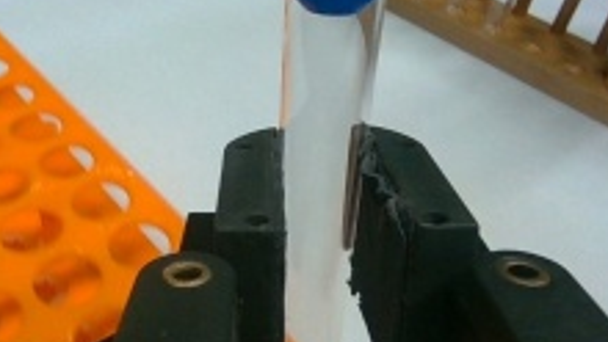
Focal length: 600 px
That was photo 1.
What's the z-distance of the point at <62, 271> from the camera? 16.1cm
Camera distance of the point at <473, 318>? 7.2cm
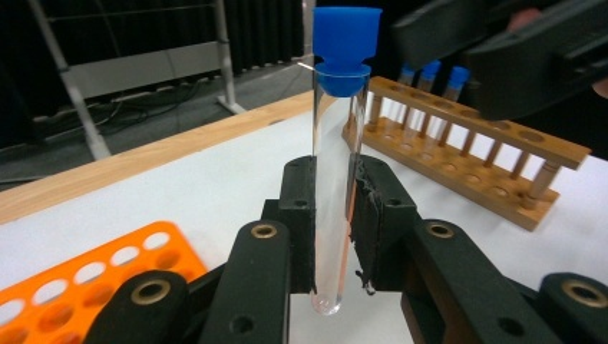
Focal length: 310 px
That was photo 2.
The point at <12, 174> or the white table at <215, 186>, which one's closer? The white table at <215, 186>
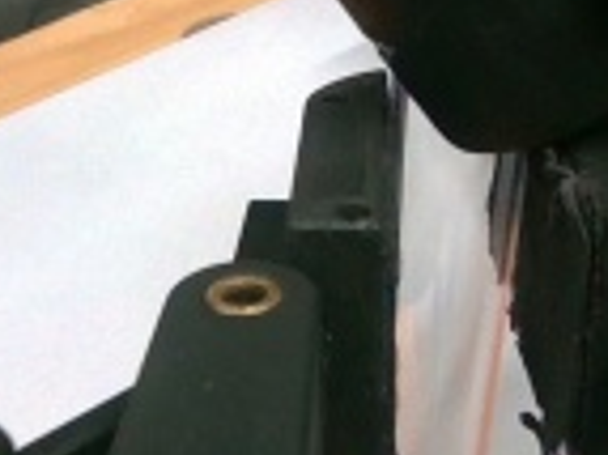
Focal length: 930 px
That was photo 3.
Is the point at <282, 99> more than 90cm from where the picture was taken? No
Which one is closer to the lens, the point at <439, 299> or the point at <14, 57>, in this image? The point at <439, 299>
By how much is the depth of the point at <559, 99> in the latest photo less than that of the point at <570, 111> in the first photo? 29.7cm
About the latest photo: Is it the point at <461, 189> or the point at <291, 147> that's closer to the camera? The point at <461, 189>
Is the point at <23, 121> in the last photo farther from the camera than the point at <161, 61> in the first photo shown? Yes
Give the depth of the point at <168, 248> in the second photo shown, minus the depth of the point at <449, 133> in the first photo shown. -10.5cm
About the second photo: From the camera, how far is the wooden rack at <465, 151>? 38.7cm
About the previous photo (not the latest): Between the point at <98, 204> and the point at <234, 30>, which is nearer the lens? The point at <98, 204>
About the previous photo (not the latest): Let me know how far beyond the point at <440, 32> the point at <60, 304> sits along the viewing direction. 4.7cm
